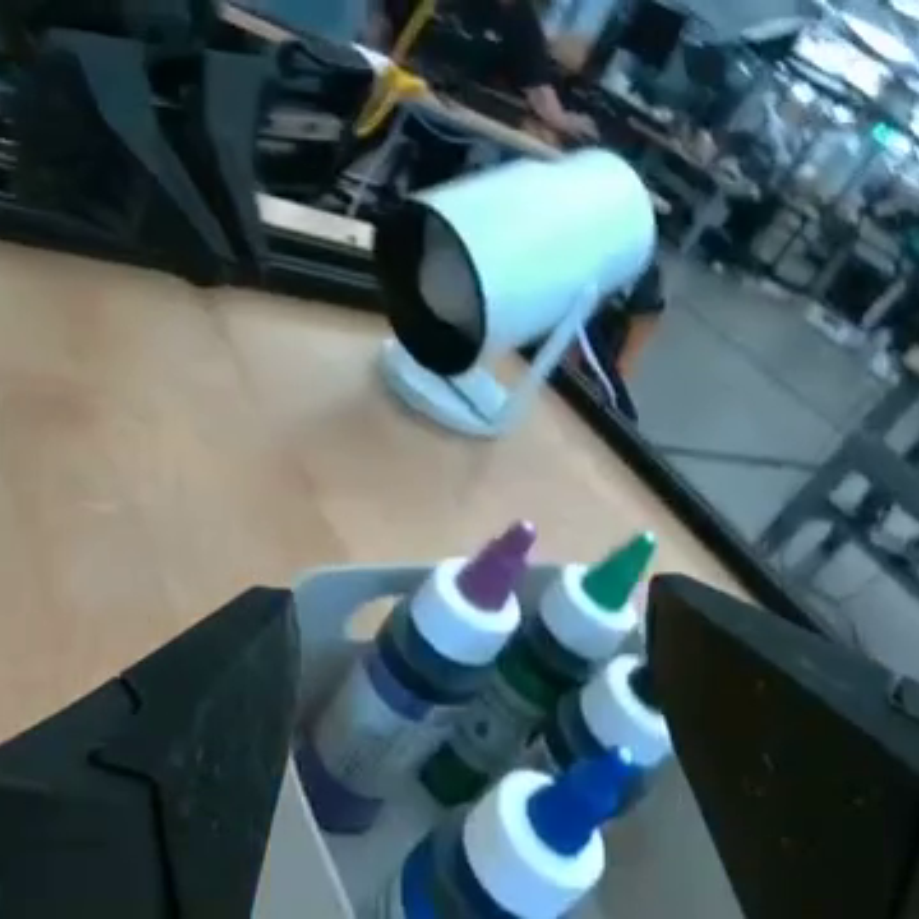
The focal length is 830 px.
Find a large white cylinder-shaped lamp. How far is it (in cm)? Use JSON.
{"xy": [522, 241], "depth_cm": 46.7}
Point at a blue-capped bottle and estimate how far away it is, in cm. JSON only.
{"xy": [509, 864], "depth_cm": 17.1}
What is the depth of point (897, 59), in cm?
378.5
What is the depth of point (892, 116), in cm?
381.4
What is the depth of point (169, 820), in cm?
6.2
